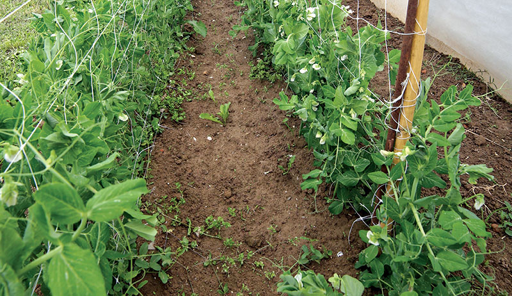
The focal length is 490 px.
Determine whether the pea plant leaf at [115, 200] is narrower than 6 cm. Yes.
